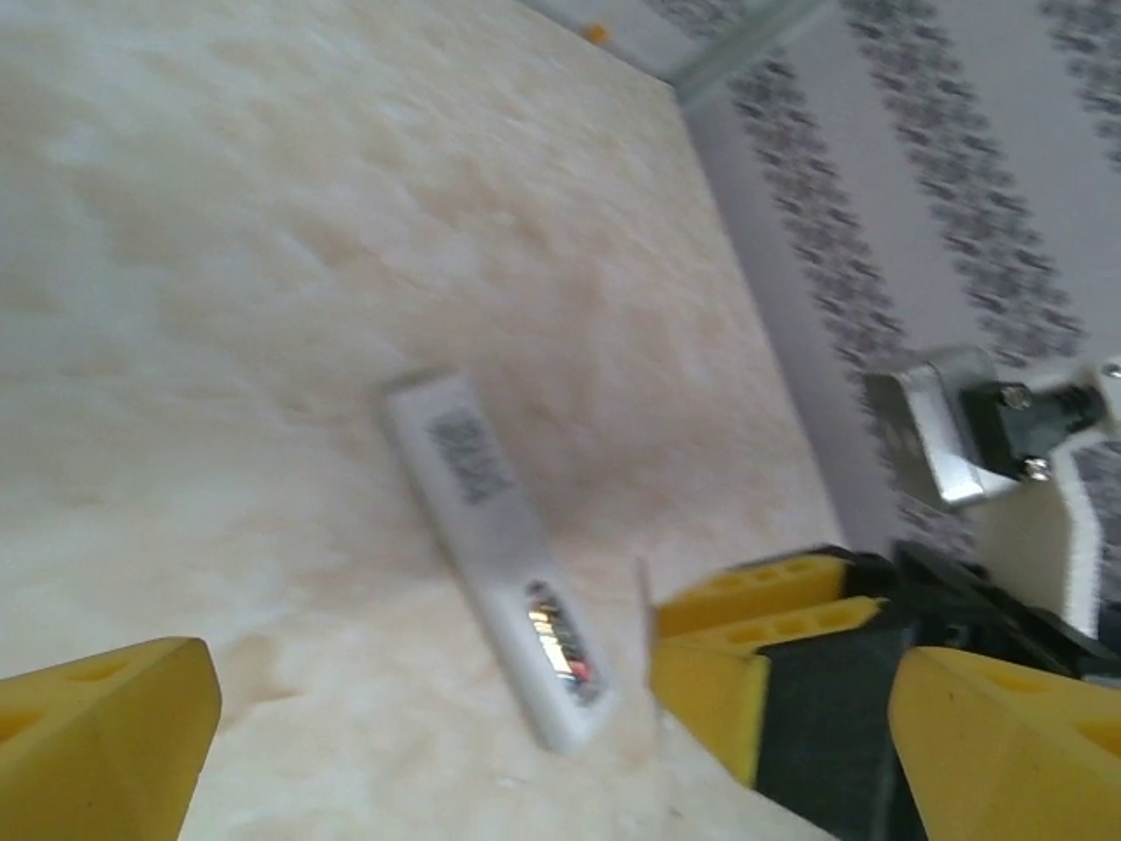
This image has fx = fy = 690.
Along its longest axis, the white remote @ 493,530 measures 0.177 m.
Looking through the camera, the white remote @ 493,530 is about 0.315 m away.
